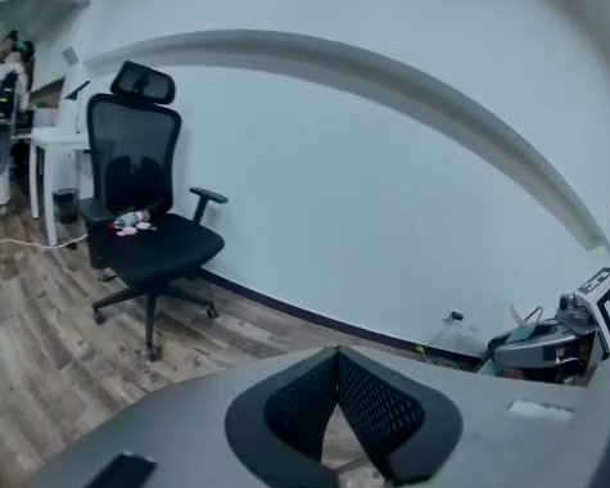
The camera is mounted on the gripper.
Could you work out the distance between pixel (195,313) and pixel (293,284)?
(A) 103.9 cm (B) 34.9 cm (C) 179.3 cm (D) 60.2 cm
Answer:
D
What depth would a depth sensor at the camera report for pixel (434,364)?
(A) 228.2 cm (B) 109.0 cm
Answer:
B
Give me the depth of pixel (487,257).
(A) 280.3 cm (B) 86.6 cm (C) 155.8 cm
Answer:
B
Check if pixel (195,313) is closer to camera than pixel (322,312).
(A) Yes (B) No
Answer:
A
How far into the scene is pixel (220,248), counting from the camera?
(A) 183.6 cm (B) 49.7 cm (C) 25.8 cm (D) 95.5 cm
Answer:
D
